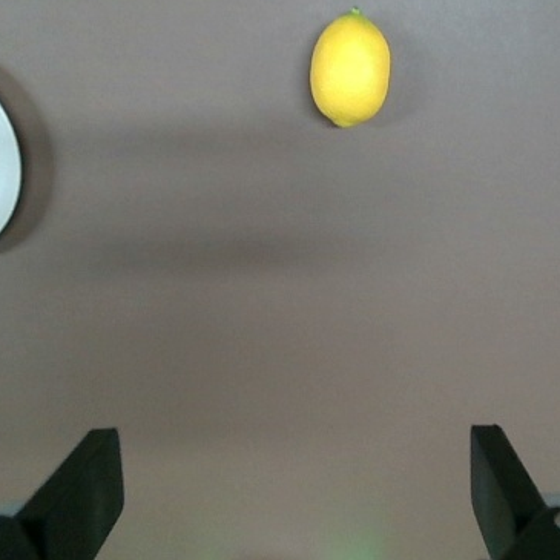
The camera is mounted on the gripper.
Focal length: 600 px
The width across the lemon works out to six centimetres.
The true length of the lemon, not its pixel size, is nine centimetres.
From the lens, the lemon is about forty-five centimetres away.
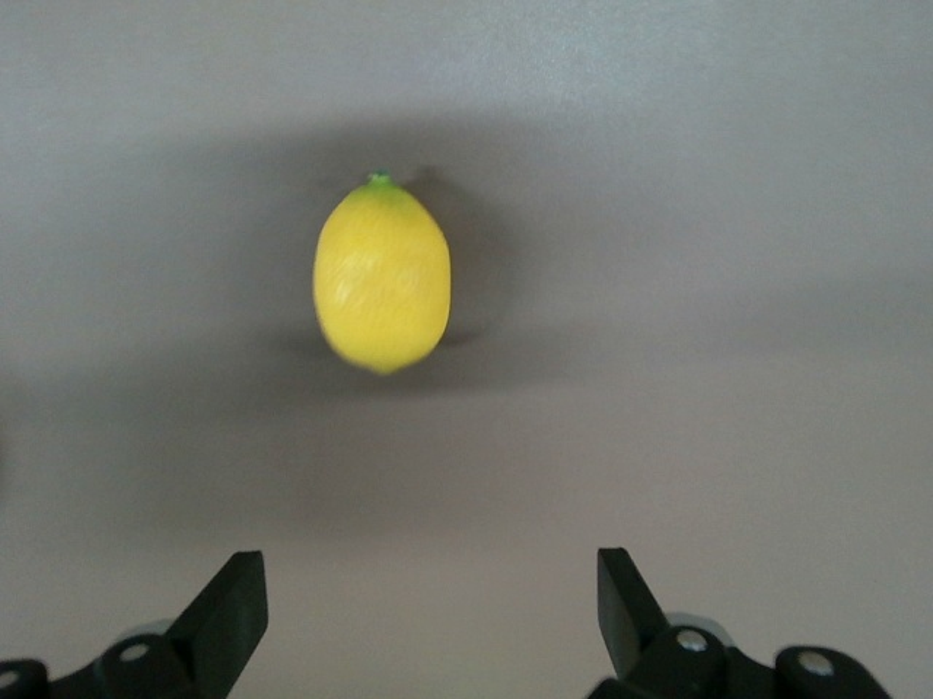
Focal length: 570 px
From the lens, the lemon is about twenty-five centimetres away.
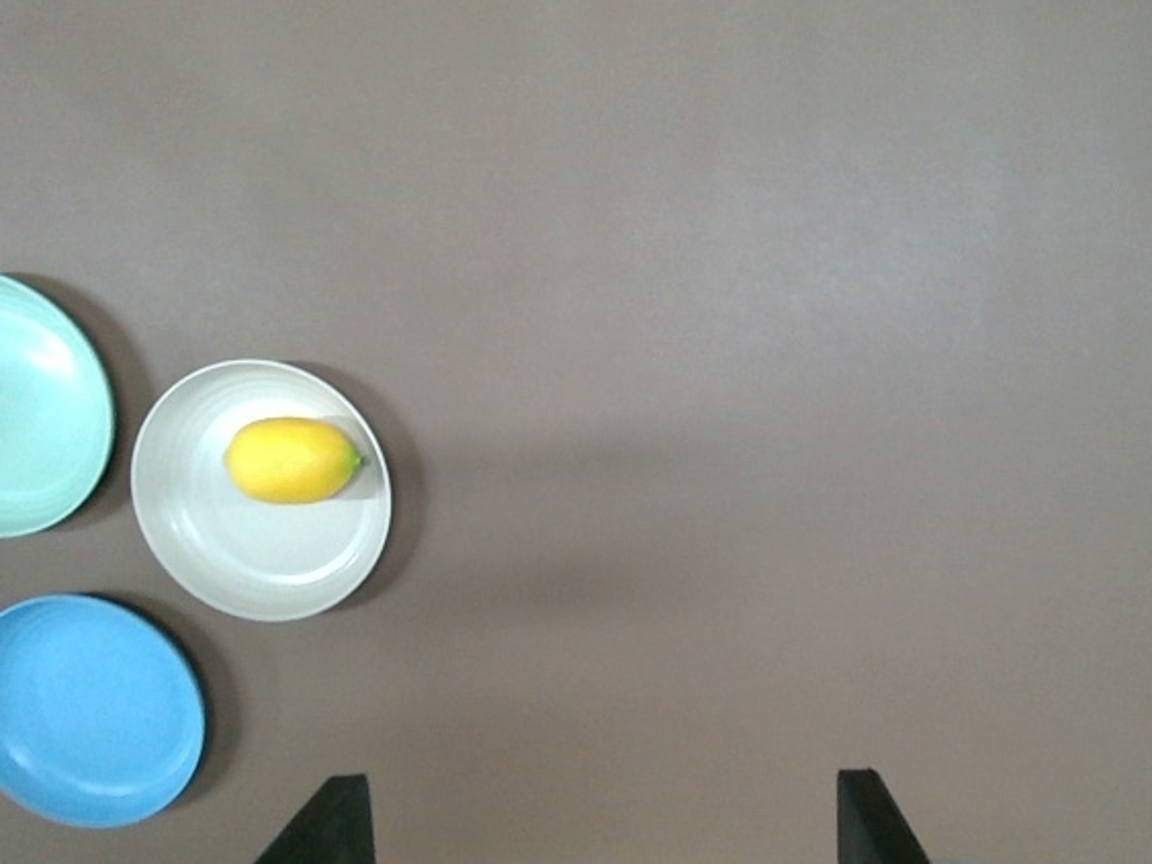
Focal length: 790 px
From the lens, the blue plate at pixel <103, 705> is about sixty-five centimetres away.
